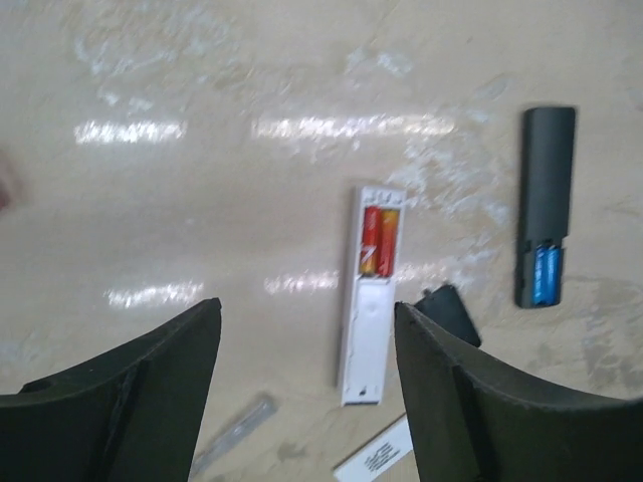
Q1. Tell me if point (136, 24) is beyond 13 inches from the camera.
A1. nope

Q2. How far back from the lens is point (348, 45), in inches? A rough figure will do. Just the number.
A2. 10

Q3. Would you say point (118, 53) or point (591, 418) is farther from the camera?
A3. point (118, 53)

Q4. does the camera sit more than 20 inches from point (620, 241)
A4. nope

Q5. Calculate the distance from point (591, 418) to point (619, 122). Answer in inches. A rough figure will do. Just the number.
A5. 13

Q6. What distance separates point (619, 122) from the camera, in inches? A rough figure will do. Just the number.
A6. 12

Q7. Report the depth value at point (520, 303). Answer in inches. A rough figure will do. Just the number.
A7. 12

